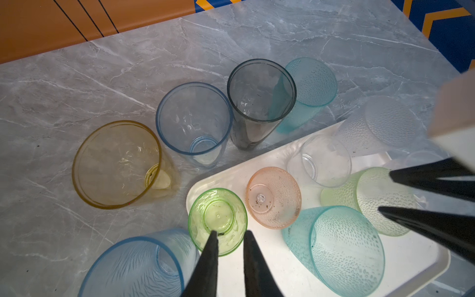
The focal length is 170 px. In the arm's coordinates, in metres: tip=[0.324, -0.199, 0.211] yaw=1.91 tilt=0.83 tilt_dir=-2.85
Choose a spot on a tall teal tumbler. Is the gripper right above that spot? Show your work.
Tall teal tumbler: pixel (347, 262)
Spot straight below the gripper: (223, 222)
Error right in the picture: about 0.151 m
Error up in the picture: about -0.040 m
Picture right, in the arm's axes = (cos(yaw), sin(yaw)) = (cos(1.91), sin(1.91)) = (-0.333, 0.943)
Picture up, in the arm's axes = (-sin(yaw), cos(yaw)) = (-0.943, -0.333)
Move = error right * picture right + error up * picture up = 0.151 * (-0.333, 0.943) + (-0.040) * (-0.943, -0.333) = (-0.013, 0.156) m
New position = tip + move = (0.324, -0.199) + (-0.013, 0.156) = (0.311, -0.043) m
Length of the move = sqrt((-0.013)^2 + 0.156^2) = 0.157 m
Lined up (within 0.02 m)? 0.157 >= 0.02, so no
